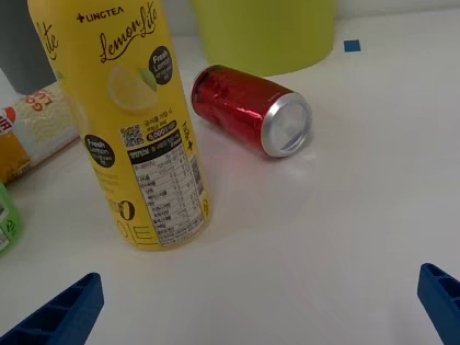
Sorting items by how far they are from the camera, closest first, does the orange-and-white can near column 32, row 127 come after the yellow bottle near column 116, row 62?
yes
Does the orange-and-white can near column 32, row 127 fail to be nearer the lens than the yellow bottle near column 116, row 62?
yes
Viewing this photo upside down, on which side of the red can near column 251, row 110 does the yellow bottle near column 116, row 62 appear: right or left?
right
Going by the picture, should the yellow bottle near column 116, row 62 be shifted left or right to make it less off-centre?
right
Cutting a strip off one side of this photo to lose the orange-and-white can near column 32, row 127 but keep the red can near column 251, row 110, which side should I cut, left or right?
left
